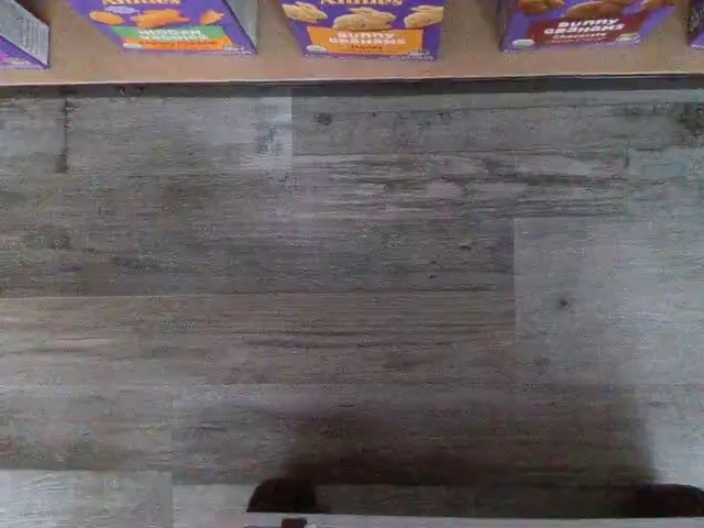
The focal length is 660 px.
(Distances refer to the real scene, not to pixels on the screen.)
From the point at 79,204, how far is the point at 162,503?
35.4cm

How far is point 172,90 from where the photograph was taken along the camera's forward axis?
767mm

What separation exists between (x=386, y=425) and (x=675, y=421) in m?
0.311

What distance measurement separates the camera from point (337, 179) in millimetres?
752

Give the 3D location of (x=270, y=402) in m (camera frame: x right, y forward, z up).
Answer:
(-0.103, 0.748, -0.142)

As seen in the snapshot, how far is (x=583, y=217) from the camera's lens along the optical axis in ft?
2.402

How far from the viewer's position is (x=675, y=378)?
2.360 ft

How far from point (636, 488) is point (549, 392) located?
136mm

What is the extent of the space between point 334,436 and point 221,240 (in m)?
0.256

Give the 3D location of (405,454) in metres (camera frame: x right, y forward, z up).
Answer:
(0.049, 0.736, -0.198)

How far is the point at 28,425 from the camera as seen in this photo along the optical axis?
0.767 meters

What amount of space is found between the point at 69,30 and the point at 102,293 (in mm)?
285

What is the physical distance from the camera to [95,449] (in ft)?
2.495

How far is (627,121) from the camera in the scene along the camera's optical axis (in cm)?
73.3

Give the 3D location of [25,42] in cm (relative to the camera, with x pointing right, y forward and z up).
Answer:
(-33.6, 66.7, 23.4)

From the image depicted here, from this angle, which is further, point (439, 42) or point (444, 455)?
point (444, 455)

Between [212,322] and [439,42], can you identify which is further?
[212,322]

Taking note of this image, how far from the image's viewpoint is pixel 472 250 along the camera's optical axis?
2.424 ft

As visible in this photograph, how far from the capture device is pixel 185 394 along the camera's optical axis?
29.73 inches

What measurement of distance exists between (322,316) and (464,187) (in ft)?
0.706
